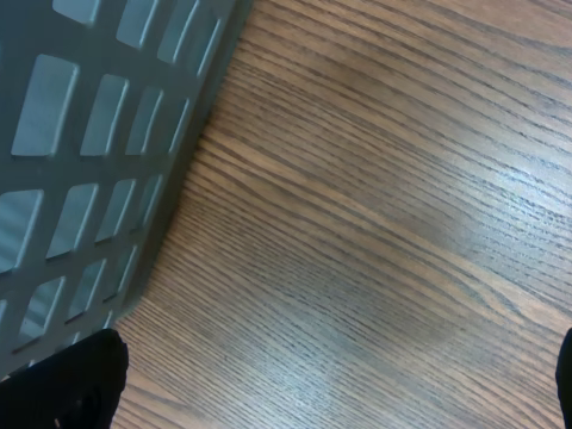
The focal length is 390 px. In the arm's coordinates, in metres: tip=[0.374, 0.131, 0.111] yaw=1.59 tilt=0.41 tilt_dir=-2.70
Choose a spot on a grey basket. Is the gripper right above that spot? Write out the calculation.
Grey basket: at (85, 76)
Spot straight below the gripper: (368, 259)
Offset right in the image ~ -0.083 m
Offset up in the image ~ 0.076 m
Image right, in the arm's axes = (cos(yaw), sin(yaw)) = (cos(1.59), sin(1.59)) = (-0.019, 1.000)
Image up, in the arm's axes = (-sin(yaw), cos(yaw)) = (-1.000, -0.019)
Move = offset right * image right + offset up * image up = -0.083 * (-0.019, 1.000) + 0.076 * (-1.000, -0.019) = (-0.074, -0.084) m
New position = tip + move = (0.374, 0.131) + (-0.074, -0.084) = (0.300, 0.047) m
Distance to move = sqrt((-0.074)**2 + (-0.084)**2) = 0.112 m
Lined up (within 0.02 m)? 0.112 >= 0.02, so no
